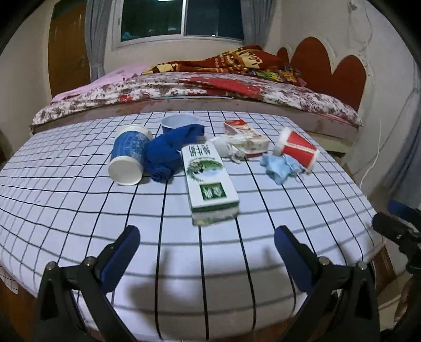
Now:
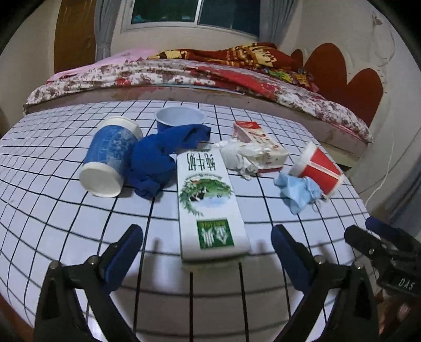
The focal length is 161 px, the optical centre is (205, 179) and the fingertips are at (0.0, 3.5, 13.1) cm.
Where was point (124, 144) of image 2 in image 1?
[141, 143]
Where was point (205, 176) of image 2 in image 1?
[203, 159]
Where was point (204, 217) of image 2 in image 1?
[205, 182]
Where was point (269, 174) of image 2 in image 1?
[255, 158]
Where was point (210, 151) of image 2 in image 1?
[206, 143]
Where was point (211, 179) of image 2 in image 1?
[207, 160]
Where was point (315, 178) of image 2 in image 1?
[292, 154]
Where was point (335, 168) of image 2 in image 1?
[310, 145]
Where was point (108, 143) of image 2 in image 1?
[129, 143]
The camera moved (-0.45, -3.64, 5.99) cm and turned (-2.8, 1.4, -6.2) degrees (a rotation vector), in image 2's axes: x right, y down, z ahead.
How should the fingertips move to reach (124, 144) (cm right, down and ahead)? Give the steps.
Same point in image 1: (141, 143)
Lens distortion: large, but it has little effect on this depth
Corrected for the turn = (141, 143) rotated by (2.8, -1.4, 6.2) degrees = (140, 127)
Disparity in y = 127 - 144 = -17 px
Pixels from centre = 127 - 179 = -52 px
Depth = (focal length · move down - pixels from centre · move ahead) / disparity = (161 · (-3.64) - (-52) · 5.99) / (-17) = (-586.04 - (-311.48)) / (-17) = -274.56 / (-17) = 16.2 cm
Right of the camera ≈ -9.1 cm
Down from the camera ≈ -4.0 cm
Offset = (right, down, depth) - fingertips = (-9.1, -4.0, 16.2) - (0.0, 3.5, 13.1) = (-9.1, -7.5, 3.1) cm
Is that point where the fingertips would close? no
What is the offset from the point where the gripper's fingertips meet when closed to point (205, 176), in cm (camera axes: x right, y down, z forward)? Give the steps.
Same point in image 1: (203, 159)
Lens distortion: small
Corrected for the turn = (203, 159) rotated by (2.8, -1.4, 6.2) degrees = (202, 151)
Disparity in y = 151 - 176 = -25 px
Pixels from centre = 151 - 179 = -28 px
Depth = (focal length · move down - pixels from centre · move ahead) / disparity = (161 · (-3.64) - (-28) · 5.99) / (-25) = (-586.04 - (-167.72)) / (-25) = -418.32 / (-25) = 16.7 cm
Right of the camera = (x - centre x) · depth / focal length = (205 - 205) · 16.7 / 161 = 0.0 cm
Down from the camera = (y - centre y) · depth / focal length = (176 - 179) · 16.7 / 161 = -0.3 cm
Offset = (right, down, depth) - fingertips = (0.0, -0.3, 16.7) - (0.0, 3.5, 13.1) = (0.0, -3.8, 3.6) cm
Is that point where the fingertips would close? no
